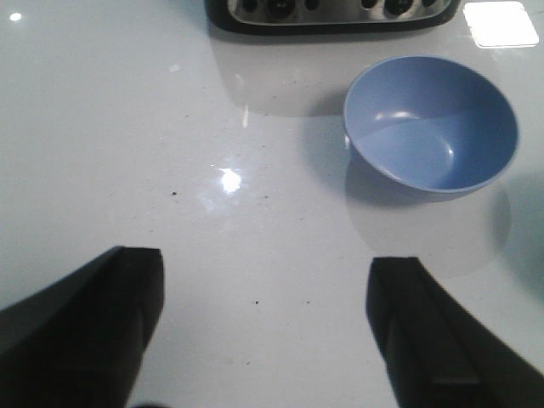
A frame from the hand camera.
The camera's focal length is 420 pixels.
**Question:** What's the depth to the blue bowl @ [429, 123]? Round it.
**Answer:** 38 cm

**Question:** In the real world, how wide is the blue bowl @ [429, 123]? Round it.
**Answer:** 13 cm

